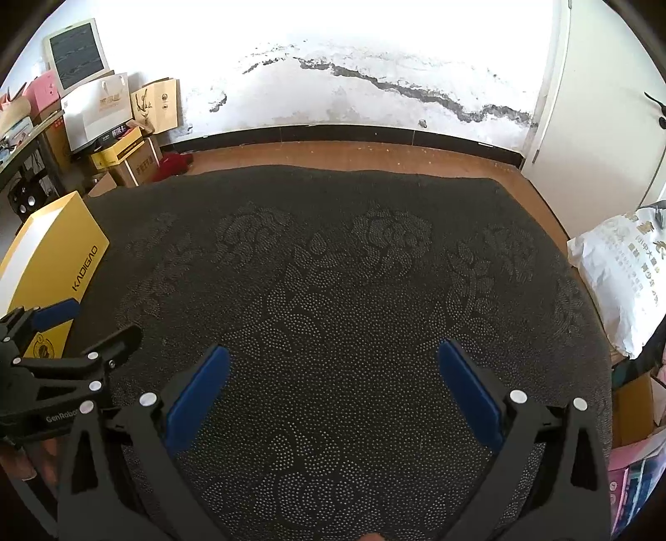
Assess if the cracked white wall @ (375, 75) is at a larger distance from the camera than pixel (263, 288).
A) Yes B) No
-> A) Yes
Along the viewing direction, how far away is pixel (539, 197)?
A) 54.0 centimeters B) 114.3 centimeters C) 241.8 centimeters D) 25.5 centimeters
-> B) 114.3 centimeters
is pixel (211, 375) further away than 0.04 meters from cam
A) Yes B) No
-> A) Yes
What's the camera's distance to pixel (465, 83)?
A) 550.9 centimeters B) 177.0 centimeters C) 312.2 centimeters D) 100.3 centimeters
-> D) 100.3 centimeters
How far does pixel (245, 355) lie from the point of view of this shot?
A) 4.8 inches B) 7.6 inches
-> B) 7.6 inches
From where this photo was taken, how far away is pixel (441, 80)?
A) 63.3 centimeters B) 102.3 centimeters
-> B) 102.3 centimeters
